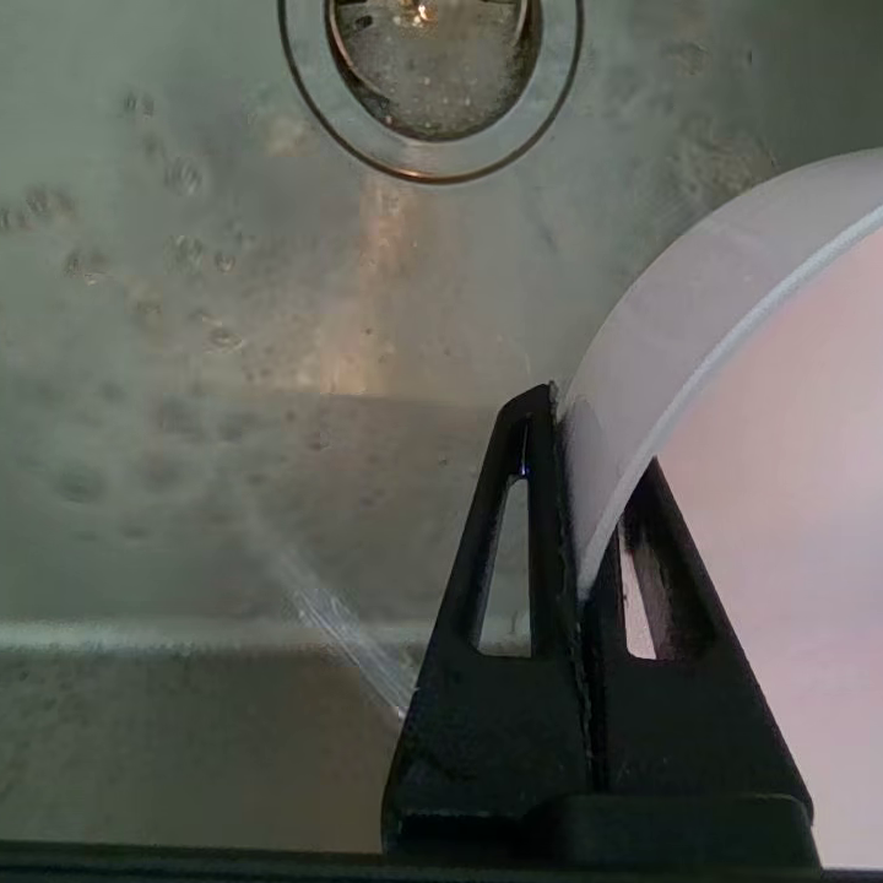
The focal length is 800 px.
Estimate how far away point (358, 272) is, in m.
0.316
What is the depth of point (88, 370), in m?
0.300
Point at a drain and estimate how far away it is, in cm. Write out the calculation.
Position in the image: (431, 75)
Endpoints: (302, 90), (565, 90)
Span in pixels = 565 - 302 = 263 px
Physical span: about 10.1 cm
Depth = focal length * physical span / span in pixels = 800 * 10.1 / 263 = 30.7 cm
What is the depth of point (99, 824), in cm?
26.6
